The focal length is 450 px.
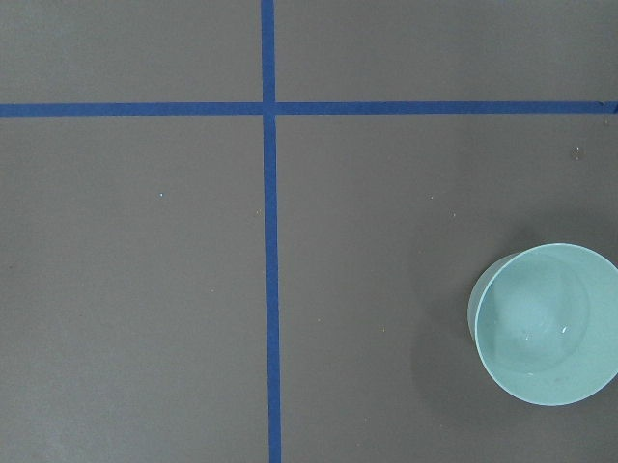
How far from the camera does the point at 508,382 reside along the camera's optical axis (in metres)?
0.351

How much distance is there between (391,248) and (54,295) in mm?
274

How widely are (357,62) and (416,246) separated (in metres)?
0.154

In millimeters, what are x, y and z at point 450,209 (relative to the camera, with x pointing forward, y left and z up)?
(363, -114, 19)

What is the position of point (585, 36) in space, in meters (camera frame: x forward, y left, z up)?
(0.355, -0.221, 0.158)

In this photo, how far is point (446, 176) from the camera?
360 millimetres

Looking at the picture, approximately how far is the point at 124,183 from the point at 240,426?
22.0 cm

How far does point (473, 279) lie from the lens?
14.52 inches

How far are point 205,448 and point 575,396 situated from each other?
299 millimetres

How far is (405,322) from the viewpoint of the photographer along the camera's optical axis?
0.369 metres

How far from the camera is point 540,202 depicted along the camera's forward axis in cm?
36.5

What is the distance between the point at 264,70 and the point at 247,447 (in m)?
0.307

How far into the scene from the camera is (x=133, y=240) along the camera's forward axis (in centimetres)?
35.8

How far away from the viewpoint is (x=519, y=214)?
365 millimetres

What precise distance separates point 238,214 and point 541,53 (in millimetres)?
273

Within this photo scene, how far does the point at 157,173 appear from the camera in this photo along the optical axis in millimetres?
354

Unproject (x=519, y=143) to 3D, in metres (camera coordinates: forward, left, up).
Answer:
(0.360, -0.169, 0.073)

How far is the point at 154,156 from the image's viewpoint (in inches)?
13.90

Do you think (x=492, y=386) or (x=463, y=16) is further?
(x=492, y=386)
